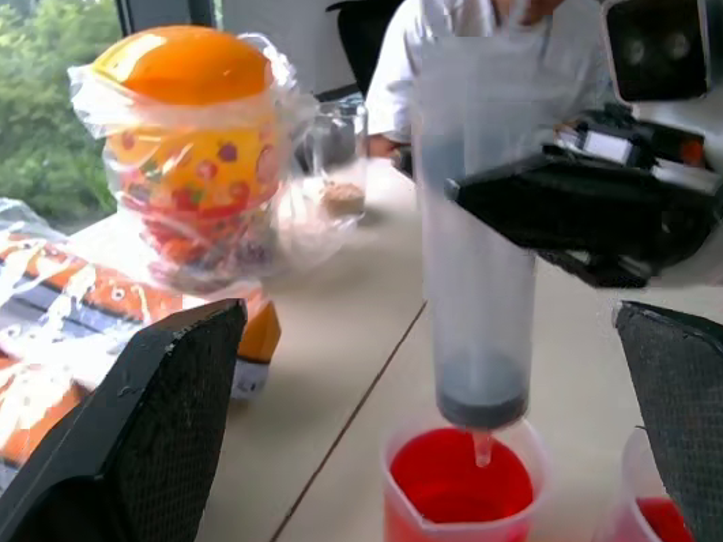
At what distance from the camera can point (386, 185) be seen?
27.83 inches

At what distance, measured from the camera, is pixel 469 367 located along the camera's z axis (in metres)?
0.20

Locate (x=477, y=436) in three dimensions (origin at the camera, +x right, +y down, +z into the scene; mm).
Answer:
(55, 78, 249)

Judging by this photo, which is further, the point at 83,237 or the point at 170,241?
the point at 83,237

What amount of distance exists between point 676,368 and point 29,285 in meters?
0.38

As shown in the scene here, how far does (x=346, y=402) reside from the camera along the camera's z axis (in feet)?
1.23

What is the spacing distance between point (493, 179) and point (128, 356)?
126 mm

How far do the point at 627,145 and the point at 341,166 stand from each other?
0.43 meters

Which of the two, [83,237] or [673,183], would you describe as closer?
[673,183]

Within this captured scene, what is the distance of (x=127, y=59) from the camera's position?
15.84 inches

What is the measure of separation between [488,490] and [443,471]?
0.02 meters

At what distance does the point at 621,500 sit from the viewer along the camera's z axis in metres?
0.20

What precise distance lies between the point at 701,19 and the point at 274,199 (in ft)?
1.21

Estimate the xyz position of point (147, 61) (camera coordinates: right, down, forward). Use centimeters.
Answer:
(-15.6, -15.3, 39.7)

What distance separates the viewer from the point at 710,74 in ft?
0.57

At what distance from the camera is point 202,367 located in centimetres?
8.0

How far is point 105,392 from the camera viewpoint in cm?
6.7

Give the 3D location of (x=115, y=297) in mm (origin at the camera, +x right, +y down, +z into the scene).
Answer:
(-158, 17, 349)

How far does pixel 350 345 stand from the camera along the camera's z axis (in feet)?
1.41

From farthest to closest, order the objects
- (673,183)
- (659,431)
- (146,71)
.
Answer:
(146,71) → (673,183) → (659,431)

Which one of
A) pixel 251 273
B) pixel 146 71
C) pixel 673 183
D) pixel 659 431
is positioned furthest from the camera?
pixel 251 273

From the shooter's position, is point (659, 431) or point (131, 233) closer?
point (659, 431)

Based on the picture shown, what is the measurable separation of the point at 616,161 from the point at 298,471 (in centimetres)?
25.0
